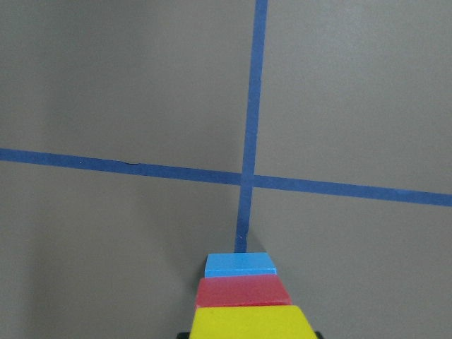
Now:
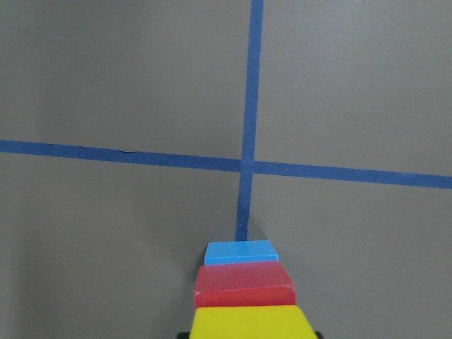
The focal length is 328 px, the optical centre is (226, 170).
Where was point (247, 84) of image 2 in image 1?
[249, 100]
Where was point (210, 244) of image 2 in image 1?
[210, 255]
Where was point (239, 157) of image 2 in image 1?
[240, 170]
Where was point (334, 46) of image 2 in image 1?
[334, 65]
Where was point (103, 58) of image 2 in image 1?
[110, 72]
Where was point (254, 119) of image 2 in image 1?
[255, 134]
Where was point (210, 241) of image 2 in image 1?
[210, 252]
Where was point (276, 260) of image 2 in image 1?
[274, 274]
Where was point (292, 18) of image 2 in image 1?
[294, 37]
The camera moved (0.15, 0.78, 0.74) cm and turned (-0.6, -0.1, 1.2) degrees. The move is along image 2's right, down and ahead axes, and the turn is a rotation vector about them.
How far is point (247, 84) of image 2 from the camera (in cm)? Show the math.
Same point in image 1: (249, 100)
Lens distortion: small
With the camera's turn undone = (249, 100) rotated by (0.6, 0.1, -1.2) degrees = (248, 96)
Parallax in y = 96 - 84 = 12 px
Pixels from centre = 96 - 170 = -74 px
Depth = (focal length * move down - pixels from centre * move ahead) / parallax = (328 * 0.78 - (-74) * 0.74) / 12 = (255.84 - (-54.76)) / 12 = 310.6 / 12 = 25.9 cm
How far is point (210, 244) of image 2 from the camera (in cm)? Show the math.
Same point in image 1: (210, 255)
Lens distortion: small
With the camera's turn undone = (210, 255) rotated by (0.6, 0.1, -1.2) degrees = (212, 252)
Parallax in y = 252 - 244 = 8 px, too small to triangulate
Depth by eye ~ 24.8 cm
